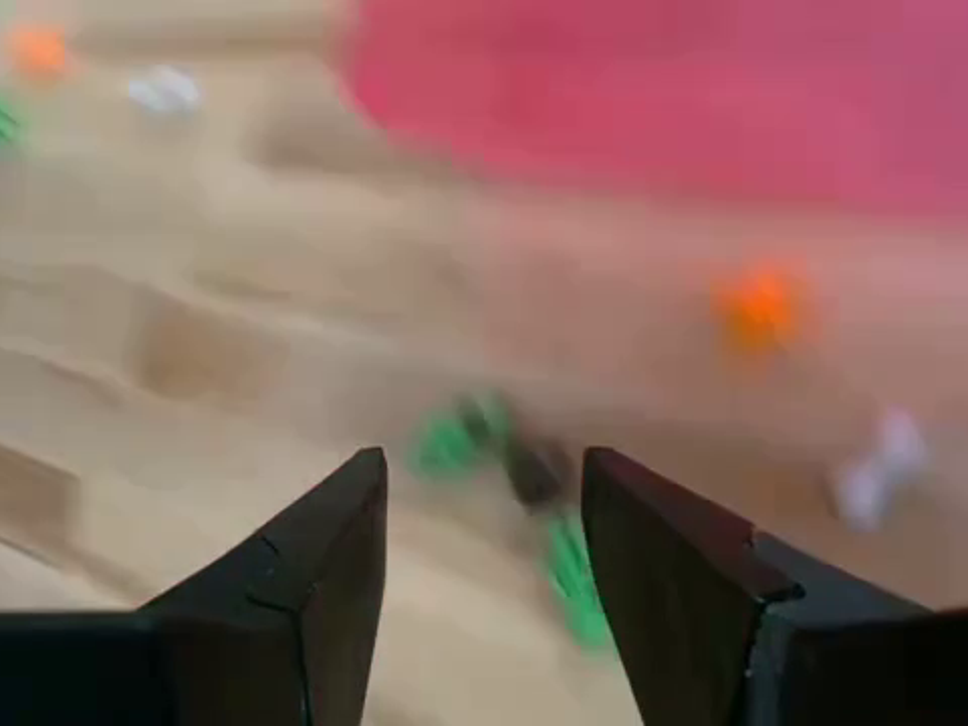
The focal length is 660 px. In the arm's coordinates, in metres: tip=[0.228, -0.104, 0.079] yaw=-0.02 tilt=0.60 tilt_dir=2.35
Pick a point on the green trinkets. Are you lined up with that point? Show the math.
Green trinkets: at (468, 438)
Where the gripper would land, going straight down: (602, 439)
Gap right in the picture ~ -0.039 m
Gap up in the picture ~ -0.001 m
Picture right, in the arm's axes = (cos(yaw), sin(yaw)) = (cos(-0.02), sin(-0.02)) = (1.000, -0.020)
Picture up, in the arm's axes = (-sin(yaw), cos(yaw)) = (0.020, 1.000)
Move = gap right * picture right + gap up * picture up = -0.039 * (1.000, -0.020) + (-0.001) * (0.020, 1.000) = (-0.039, 0.000) m
Goal = tip + move = (0.228, -0.104) + (-0.039, 0.000) = (0.189, -0.104) m
Distance to move = sqrt((-0.039)**2 + 0.000**2) = 0.039 m
Lined up (within 0.02 m)? 0.039 >= 0.02, so no
